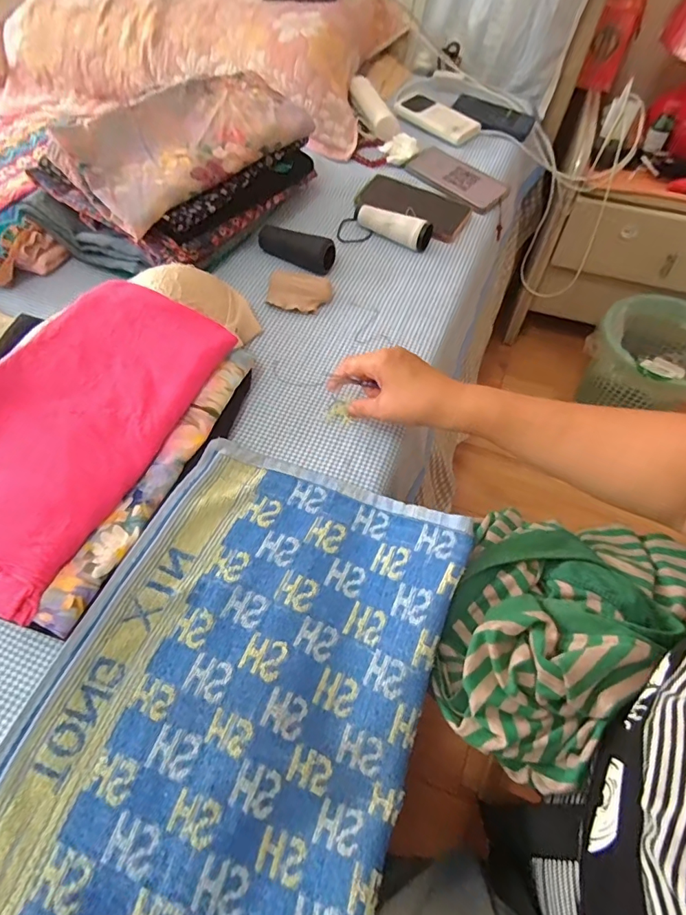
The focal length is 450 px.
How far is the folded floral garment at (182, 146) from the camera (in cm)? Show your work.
Opposite edges: (81, 191), (263, 82)
True size parallel to the image plane: about 27.2 cm
Apparent size = sqrt((263 - 81)^2 + (191 - 82)^2) = 212 px
Depth = focal length * true size / apparent size = 450 * 27.2 / 212 = 57.7 cm
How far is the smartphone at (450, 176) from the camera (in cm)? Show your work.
Opposite edges: (416, 155), (499, 203)
True size parallel to the image plane: about 15.5 cm
Apparent size = sqrt((499 - 416)^2 + (203 - 155)^2) = 96 px
Depth = focal length * true size / apparent size = 450 * 15.5 / 96 = 72.7 cm
